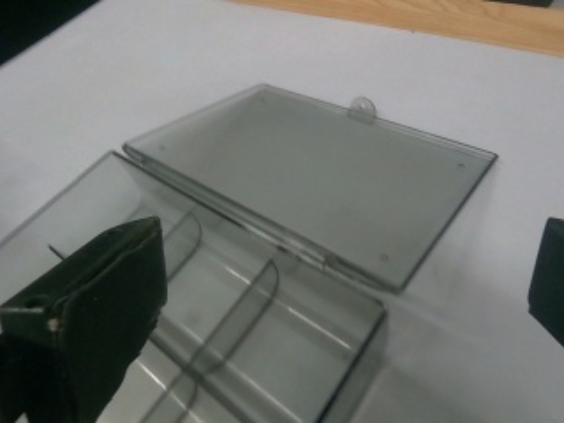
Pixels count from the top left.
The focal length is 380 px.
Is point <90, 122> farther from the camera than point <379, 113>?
yes
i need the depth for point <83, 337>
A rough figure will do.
6 centimetres
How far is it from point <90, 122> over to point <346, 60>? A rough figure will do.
22 centimetres
